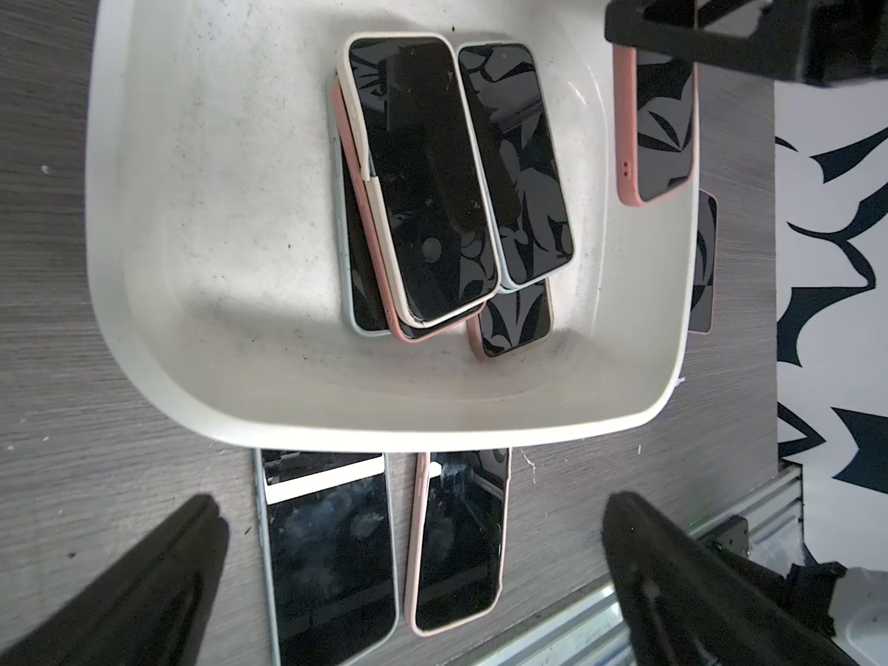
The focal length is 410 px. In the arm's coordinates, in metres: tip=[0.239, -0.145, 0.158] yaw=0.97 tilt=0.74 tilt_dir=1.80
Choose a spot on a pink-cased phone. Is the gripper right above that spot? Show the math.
Pink-cased phone: at (337, 92)
Where the gripper would land: (310, 445)
Gap right in the image ≈ 0.032 m
Gap up in the image ≈ 0.157 m
Image right, in the arm's axes = (cos(yaw), sin(yaw)) = (cos(0.97), sin(0.97)) = (0.565, 0.825)
Image up, in the arm's axes = (-sin(yaw), cos(yaw)) = (-0.825, 0.565)
Move = gap right * image right + gap up * image up = 0.032 * (0.565, 0.825) + 0.157 * (-0.825, 0.565) = (-0.111, 0.115) m
Target = tip + move = (0.239, -0.145) + (-0.111, 0.115) = (0.128, -0.030) m
Length of the move = sqrt((-0.111)^2 + 0.115^2) = 0.160 m
Lined up (within 0.02 m)? 0.160 >= 0.02, so no
